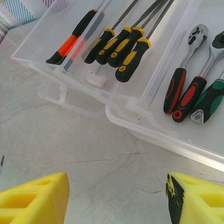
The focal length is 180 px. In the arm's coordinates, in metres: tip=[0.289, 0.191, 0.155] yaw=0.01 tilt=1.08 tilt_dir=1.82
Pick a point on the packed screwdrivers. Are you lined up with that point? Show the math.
Packed screwdrivers: pixel (123, 44)
Where the gripper would land if lowered straight down: (170, 206)
Offset right in the picture ≈ -0.009 m
Offset up in the picture ≈ 0.172 m
Picture right, in the arm's axes = (cos(yaw), sin(yaw)) = (cos(0.01), sin(0.01)) = (1.000, 0.010)
Picture up, in the arm's axes = (-sin(yaw), cos(yaw)) = (-0.010, 1.000)
Move = offset right × picture right + offset up × picture up = -0.009 × (1.000, 0.010) + 0.172 × (-0.010, 1.000) = (-0.011, 0.172) m
Goal = tip + move = (0.289, 0.191) + (-0.011, 0.172) = (0.278, 0.363) m
Distance to move = √((-0.011)² + 0.172²) = 0.172 m
Lined up (within 0.02 m)? 0.172 ≥ 0.02, so no
